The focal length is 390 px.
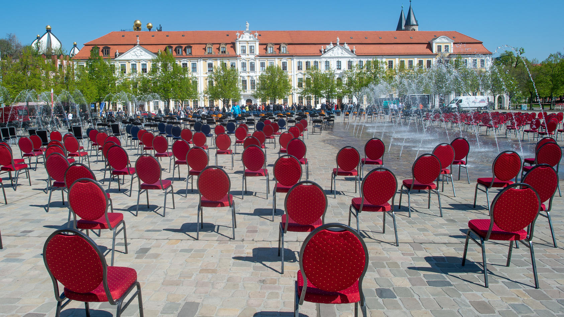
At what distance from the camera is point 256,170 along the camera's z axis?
7.89 m

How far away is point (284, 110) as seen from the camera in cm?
4756

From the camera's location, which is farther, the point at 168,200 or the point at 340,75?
the point at 340,75

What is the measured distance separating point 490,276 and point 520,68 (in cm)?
6843

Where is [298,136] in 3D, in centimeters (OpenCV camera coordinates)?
(50, -67, 1195)

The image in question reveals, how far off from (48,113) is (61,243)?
44.1 metres

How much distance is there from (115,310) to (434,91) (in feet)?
205

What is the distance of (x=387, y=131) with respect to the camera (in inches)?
987

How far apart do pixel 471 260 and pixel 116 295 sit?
400 centimetres

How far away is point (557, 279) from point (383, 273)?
1.83 meters

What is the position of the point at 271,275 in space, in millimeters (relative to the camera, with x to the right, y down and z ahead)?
(-119, 1322, 4402)

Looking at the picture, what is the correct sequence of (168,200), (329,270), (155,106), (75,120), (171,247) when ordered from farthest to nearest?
(155,106)
(75,120)
(168,200)
(171,247)
(329,270)

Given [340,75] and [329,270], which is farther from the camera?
[340,75]

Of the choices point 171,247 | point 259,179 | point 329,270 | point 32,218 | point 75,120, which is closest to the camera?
point 329,270

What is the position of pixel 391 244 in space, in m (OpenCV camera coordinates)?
(1.50, 1.18, 5.32)

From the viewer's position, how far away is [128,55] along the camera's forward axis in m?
65.6

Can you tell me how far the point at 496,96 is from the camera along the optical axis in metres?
62.9

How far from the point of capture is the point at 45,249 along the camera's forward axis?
110 inches

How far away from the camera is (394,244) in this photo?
5320 mm

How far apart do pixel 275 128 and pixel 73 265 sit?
14.1 metres

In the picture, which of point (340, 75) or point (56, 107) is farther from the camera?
point (340, 75)

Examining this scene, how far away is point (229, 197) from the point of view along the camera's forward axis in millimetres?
5730

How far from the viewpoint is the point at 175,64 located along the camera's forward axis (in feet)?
139
